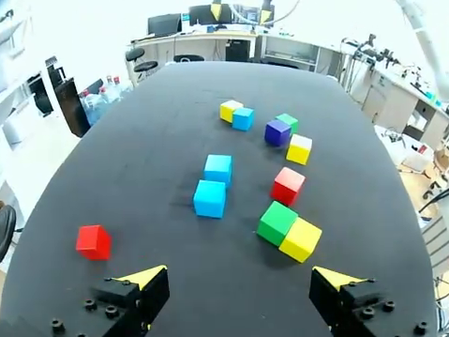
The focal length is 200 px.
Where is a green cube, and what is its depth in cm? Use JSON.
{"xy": [278, 219], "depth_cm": 19.7}
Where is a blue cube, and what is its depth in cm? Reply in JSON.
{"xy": [209, 195], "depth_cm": 21.0}
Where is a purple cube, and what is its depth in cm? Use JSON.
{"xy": [276, 130], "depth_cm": 29.2}
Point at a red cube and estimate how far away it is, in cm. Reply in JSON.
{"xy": [93, 244], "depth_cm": 16.4}
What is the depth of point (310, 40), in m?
1.788
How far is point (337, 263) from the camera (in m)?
0.197
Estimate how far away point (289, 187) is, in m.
0.222
